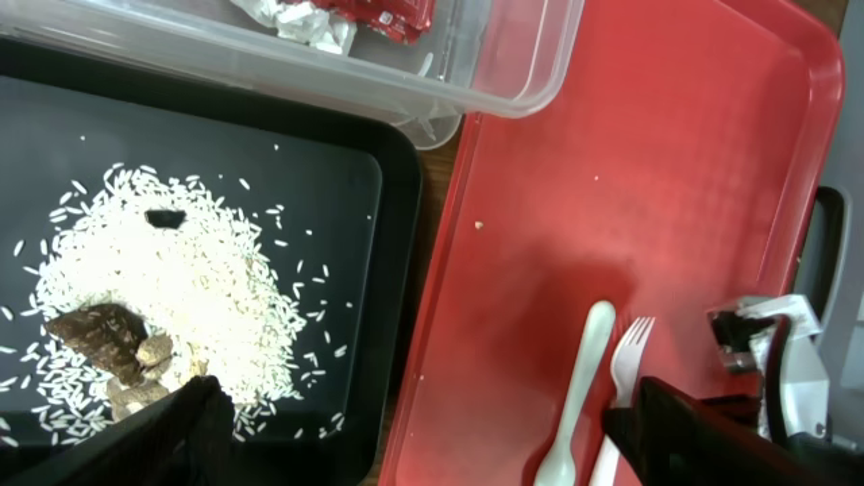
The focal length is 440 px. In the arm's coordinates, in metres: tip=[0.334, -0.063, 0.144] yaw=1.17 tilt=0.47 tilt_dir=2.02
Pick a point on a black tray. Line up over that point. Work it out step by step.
Black tray: pixel (95, 114)
Spot straight below the gripper: (340, 277)
Error right in the picture ≈ -0.108 m
Error up in the picture ≈ 0.079 m
Picture right, in the arm's axes = (cos(yaw), sin(yaw)) = (cos(1.17), sin(1.17)) = (0.390, 0.921)
Picture up, in the arm's axes = (-sin(yaw), cos(yaw)) = (-0.921, 0.390)
Move = error right × picture right + error up × picture up = -0.108 × (0.390, 0.921) + 0.079 × (-0.921, 0.390) = (-0.115, -0.069) m
New position = tip + move = (0.334, -0.063) + (-0.115, -0.069) = (0.219, -0.132) m
Length of the move = √((-0.115)² + (-0.069)²) = 0.134 m
Already lined up (within 0.02 m)? 0.134 ≥ 0.02, so no
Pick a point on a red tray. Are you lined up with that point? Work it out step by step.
Red tray: pixel (635, 191)
Spot straight below the gripper: (340, 277)
Error right in the picture ≈ 0.198 m
Error up in the picture ≈ 0.050 m
Picture right, in the arm's axes = (cos(yaw), sin(yaw)) = (cos(1.17), sin(1.17)) = (0.390, 0.921)
Picture up, in the arm's axes = (-sin(yaw), cos(yaw)) = (-0.921, 0.390)
Move = error right × picture right + error up × picture up = 0.198 × (0.390, 0.921) + 0.050 × (-0.921, 0.390) = (0.031, 0.202) m
New position = tip + move = (0.334, -0.063) + (0.031, 0.202) = (0.365, 0.139) m
Length of the move = √(0.031² + 0.202²) = 0.204 m
Lined up (within 0.02 m)? 0.204 ≥ 0.02, so no
